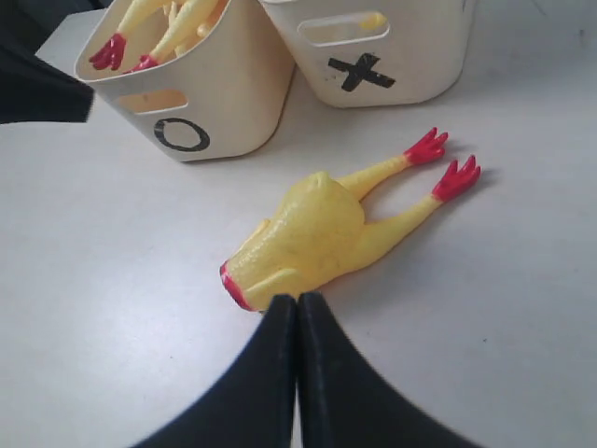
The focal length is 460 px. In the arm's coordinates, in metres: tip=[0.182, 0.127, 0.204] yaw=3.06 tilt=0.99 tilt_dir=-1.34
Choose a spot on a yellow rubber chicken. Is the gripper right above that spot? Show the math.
Yellow rubber chicken: at (318, 238)
Going straight down, the gripper lands at: (436, 428)
Error right in the picture ≈ -0.061 m
Error up in the picture ≈ 0.128 m
Picture right, in the arm's axes = (cos(yaw), sin(yaw)) = (cos(3.06), sin(3.06)) = (-0.997, 0.082)
Picture up, in the arm's axes = (-sin(yaw), cos(yaw)) = (-0.082, -0.997)
Move = error right × picture right + error up × picture up = -0.061 × (-0.997, 0.082) + 0.128 × (-0.082, -0.997) = (0.050, -0.133) m
Goal = tip + move = (0.182, 0.127) + (0.050, -0.133) = (0.232, -0.006) m
Length of the move = √(0.050² + (-0.133)²) = 0.142 m
Lined up (within 0.02 m)? 0.142 ≥ 0.02, so no
